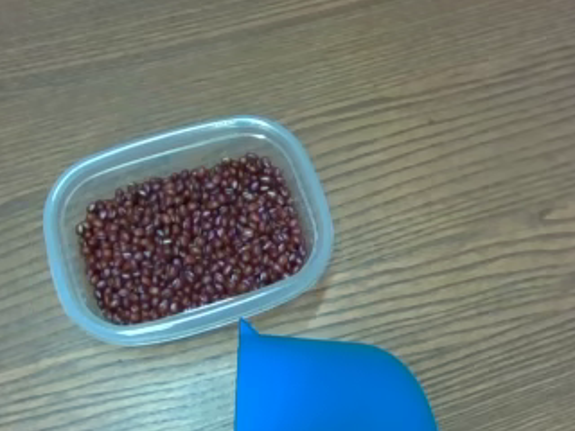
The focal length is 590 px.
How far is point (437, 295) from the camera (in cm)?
40.1
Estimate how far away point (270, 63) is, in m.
0.444
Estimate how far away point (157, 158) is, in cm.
35.5
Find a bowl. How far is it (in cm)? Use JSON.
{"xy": [189, 148], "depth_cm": 35.6}
